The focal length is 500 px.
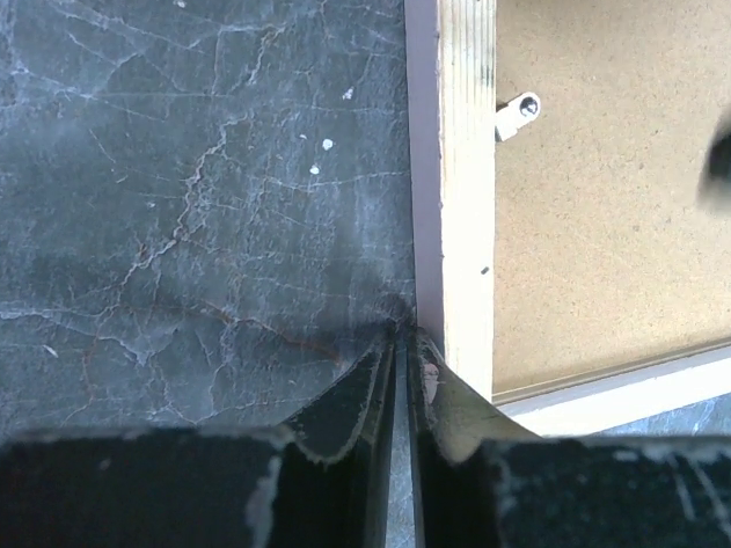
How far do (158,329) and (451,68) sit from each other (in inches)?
3.84

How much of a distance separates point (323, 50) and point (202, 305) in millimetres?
72

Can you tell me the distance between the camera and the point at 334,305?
0.475 ft

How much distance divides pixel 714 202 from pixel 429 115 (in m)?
0.114

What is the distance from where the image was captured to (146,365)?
5.35 inches

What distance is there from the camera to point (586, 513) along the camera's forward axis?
0.030 m

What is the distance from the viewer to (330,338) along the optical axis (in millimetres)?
147

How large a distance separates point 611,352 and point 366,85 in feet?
0.394

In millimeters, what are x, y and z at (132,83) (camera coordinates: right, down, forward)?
(-52, -43, 117)

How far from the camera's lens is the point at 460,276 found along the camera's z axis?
129 mm

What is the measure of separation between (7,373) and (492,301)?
4.83 inches

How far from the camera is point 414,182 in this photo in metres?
0.136

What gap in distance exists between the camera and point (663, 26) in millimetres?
139

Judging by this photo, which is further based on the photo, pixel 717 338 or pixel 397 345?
pixel 717 338

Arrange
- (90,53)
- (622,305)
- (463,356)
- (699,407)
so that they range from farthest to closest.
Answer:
(699,407), (622,305), (463,356), (90,53)

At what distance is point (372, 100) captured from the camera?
13.1 cm

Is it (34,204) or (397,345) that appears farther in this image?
(397,345)

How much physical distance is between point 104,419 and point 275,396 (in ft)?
0.144

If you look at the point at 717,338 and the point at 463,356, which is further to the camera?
the point at 717,338

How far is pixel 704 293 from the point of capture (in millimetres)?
173

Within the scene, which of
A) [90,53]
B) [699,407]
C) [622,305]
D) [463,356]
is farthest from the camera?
[699,407]

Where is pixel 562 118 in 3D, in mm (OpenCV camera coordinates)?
(56, -44, 139)

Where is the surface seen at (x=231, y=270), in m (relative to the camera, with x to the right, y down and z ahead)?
(-0.035, -0.001, 0.134)
